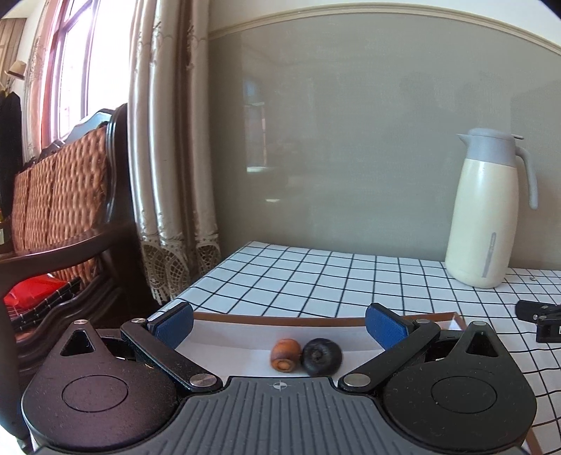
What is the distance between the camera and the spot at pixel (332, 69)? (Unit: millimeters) 461 millimeters, roughly.
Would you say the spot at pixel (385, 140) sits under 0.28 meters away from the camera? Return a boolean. False
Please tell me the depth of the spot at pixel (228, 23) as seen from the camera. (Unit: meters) Estimated at 0.494 meters.
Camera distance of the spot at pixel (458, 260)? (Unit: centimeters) Maybe 38.6 centimeters.
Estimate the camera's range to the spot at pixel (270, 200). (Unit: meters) Estimated at 0.601 meters.
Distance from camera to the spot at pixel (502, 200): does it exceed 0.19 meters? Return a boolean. True
